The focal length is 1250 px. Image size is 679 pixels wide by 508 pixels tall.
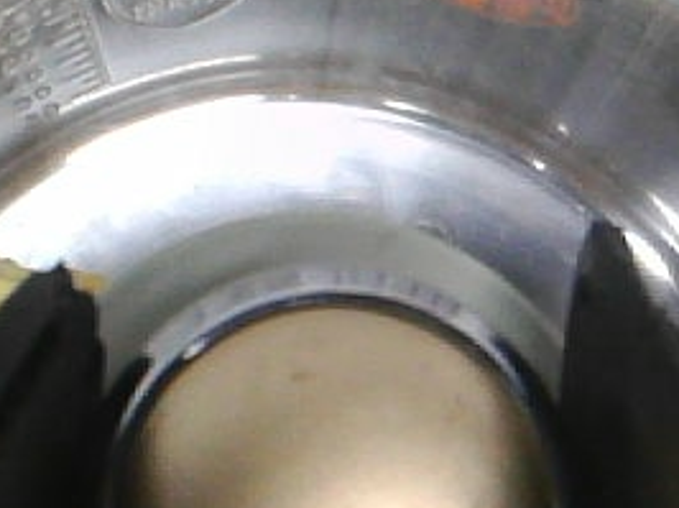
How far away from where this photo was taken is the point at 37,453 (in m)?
0.10

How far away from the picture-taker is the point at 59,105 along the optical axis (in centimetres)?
22.8

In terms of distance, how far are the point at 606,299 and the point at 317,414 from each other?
29 mm

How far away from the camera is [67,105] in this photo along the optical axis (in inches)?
9.02

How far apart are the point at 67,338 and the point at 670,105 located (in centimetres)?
13.3

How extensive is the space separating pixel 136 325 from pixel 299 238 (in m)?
0.04

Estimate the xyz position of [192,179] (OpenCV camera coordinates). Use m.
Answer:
(-0.029, -0.014, 0.245)

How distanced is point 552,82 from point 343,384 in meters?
0.12

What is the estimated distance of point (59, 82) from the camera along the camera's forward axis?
22.4cm

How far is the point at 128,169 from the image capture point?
241 millimetres

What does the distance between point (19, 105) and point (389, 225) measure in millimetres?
75

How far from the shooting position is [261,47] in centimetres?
23.1

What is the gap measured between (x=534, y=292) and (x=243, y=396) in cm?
14.2

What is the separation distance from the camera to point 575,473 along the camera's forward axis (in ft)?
0.38

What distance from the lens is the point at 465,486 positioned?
0.349 ft

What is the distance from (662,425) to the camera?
0.328ft

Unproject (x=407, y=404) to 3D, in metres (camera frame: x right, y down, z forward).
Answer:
(0.006, 0.013, 0.108)

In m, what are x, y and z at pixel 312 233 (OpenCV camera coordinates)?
(-0.005, -0.004, 0.251)
